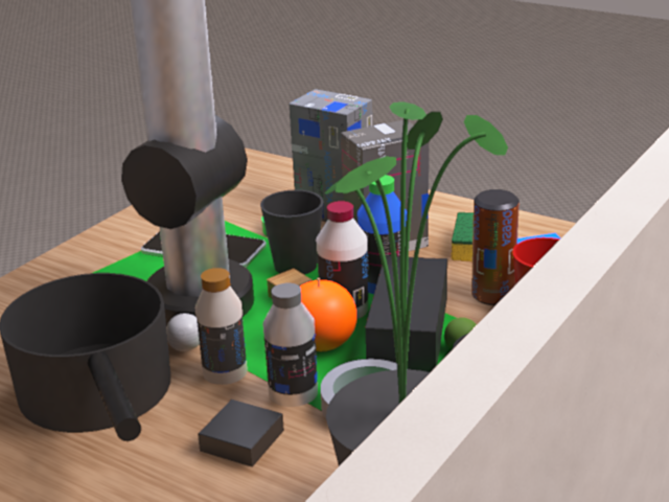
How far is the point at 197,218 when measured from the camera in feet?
4.014

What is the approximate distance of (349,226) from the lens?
48.58 inches

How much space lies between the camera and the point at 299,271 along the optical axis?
137.1cm

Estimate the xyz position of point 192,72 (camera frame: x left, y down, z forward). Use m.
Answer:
(0.151, -0.191, 1.149)

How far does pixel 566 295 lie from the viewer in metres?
0.311

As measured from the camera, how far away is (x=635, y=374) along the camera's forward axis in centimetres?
38.3

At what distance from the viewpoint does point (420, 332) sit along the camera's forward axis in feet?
3.744

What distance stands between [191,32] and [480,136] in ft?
1.448

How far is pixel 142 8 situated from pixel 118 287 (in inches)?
12.16

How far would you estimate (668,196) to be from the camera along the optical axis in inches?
14.44

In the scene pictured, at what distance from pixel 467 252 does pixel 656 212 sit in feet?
3.382

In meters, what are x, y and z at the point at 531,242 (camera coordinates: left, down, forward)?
(-0.230, -0.010, 1.247)

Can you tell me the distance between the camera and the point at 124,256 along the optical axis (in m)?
1.443

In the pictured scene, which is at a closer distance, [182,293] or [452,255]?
[182,293]

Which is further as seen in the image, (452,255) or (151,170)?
(452,255)

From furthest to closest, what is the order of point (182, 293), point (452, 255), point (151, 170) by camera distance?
point (452, 255), point (182, 293), point (151, 170)

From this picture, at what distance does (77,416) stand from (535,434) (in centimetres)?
86.2

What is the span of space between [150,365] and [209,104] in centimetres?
29.4

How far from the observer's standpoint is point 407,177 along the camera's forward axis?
4.505ft

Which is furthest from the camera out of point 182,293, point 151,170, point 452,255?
point 452,255

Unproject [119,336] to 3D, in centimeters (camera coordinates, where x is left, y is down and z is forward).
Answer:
(24.7, 9.8, 123.8)

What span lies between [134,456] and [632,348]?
0.776m
